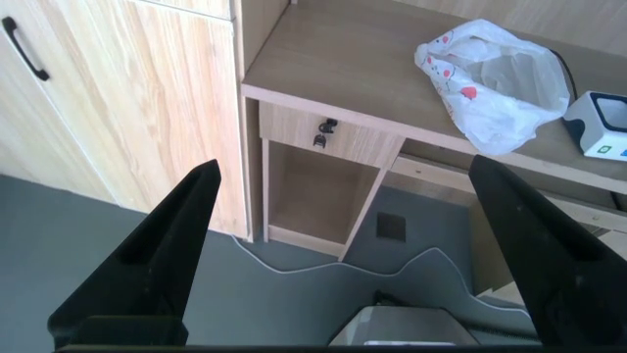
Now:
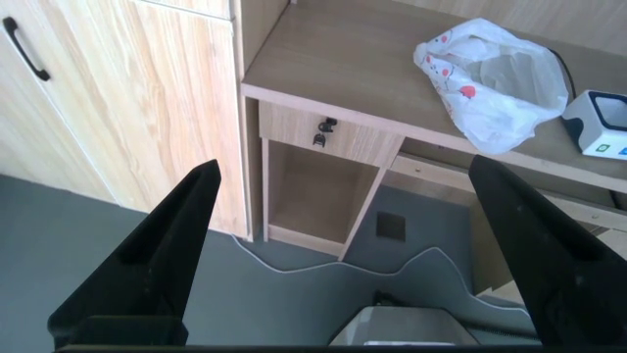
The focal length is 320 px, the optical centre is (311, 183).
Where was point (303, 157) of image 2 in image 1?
[303, 158]
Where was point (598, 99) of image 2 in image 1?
[599, 100]
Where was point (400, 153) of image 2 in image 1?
[400, 154]
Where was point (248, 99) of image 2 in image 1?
[248, 100]
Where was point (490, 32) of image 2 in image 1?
[491, 33]
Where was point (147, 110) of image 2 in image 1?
[147, 110]
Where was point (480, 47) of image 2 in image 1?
[481, 48]
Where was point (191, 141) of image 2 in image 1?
[191, 142]
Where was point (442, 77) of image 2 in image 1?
[443, 78]
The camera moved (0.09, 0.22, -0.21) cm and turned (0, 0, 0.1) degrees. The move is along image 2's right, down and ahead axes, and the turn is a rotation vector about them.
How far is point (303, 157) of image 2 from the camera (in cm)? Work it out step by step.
In image 1: (303, 158)
Lens distortion: small
With the camera's turn undone = (303, 158) rotated by (0, 0, -0.1) degrees = (303, 158)
Shift in y = 158 − 157 = 1 px, too small to triangulate
Depth ≈ 123.0 cm
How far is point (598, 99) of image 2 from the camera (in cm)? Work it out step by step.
In image 1: (599, 100)
Lens distortion: small
With the camera's turn undone = (599, 100) rotated by (0, 0, -0.1) degrees = (599, 99)
Shift in x = 599 − 598 = 1 px, too small to triangulate
Depth ≈ 59.0 cm
